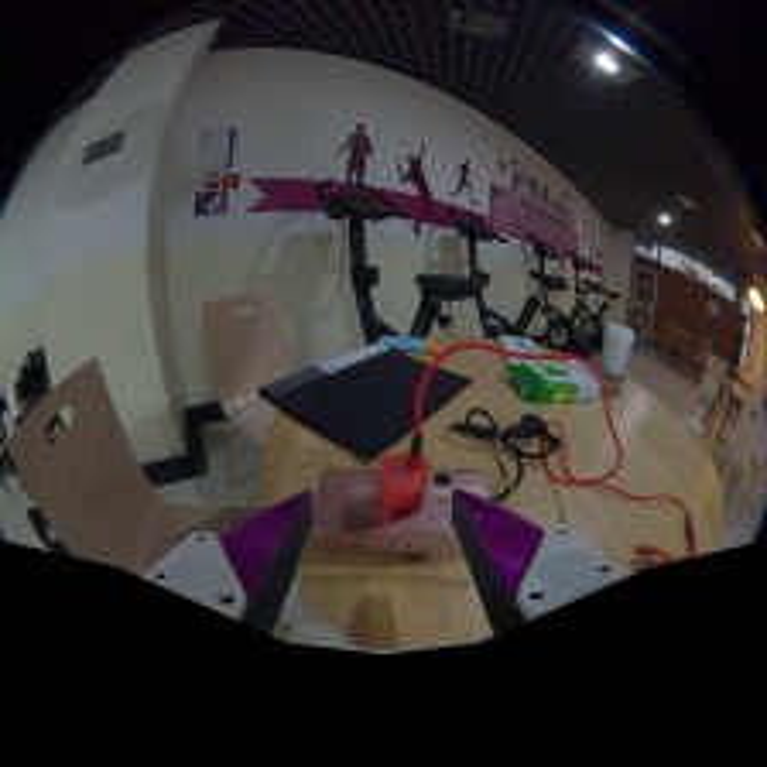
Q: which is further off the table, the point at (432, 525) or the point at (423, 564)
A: point at (432, 525)
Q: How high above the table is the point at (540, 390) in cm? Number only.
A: 2.2
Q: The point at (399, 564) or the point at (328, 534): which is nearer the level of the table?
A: point at (399, 564)
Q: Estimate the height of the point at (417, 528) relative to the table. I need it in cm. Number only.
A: 3.1
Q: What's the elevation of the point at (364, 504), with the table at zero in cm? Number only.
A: 3.1
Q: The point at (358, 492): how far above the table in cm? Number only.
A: 3.1
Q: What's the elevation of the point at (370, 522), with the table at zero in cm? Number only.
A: 3.2
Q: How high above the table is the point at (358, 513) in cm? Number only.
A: 3.1
